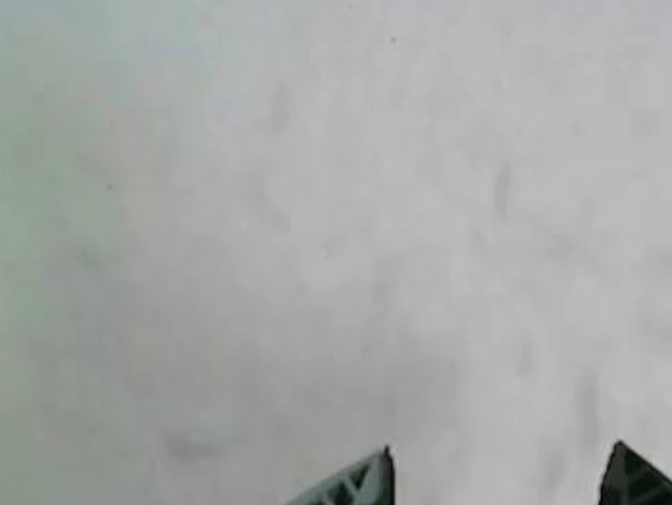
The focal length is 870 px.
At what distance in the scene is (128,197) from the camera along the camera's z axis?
0.196 meters

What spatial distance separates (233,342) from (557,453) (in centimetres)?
6.9

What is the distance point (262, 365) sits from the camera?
0.179m

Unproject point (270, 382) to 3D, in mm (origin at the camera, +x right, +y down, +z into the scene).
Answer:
(-13, 26, 177)

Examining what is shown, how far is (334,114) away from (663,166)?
71 mm

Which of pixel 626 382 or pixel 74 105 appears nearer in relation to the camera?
pixel 626 382

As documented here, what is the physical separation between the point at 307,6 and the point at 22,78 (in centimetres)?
6.6

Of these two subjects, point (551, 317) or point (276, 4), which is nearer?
point (551, 317)

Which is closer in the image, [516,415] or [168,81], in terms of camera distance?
[516,415]

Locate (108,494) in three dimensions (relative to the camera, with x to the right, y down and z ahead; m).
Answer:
(-0.045, 0.048, 0.178)

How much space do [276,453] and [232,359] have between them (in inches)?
0.85

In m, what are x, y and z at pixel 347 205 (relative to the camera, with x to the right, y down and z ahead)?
(0.003, -0.010, 0.185)

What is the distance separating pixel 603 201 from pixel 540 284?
22 mm

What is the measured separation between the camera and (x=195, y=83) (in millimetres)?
201

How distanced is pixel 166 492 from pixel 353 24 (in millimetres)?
107

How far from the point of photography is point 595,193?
6.91 inches

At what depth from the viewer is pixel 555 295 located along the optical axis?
6.72 inches

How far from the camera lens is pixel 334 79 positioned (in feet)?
0.638

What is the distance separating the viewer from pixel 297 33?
0.199m

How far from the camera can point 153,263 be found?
190 mm

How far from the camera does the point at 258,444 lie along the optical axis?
174 mm
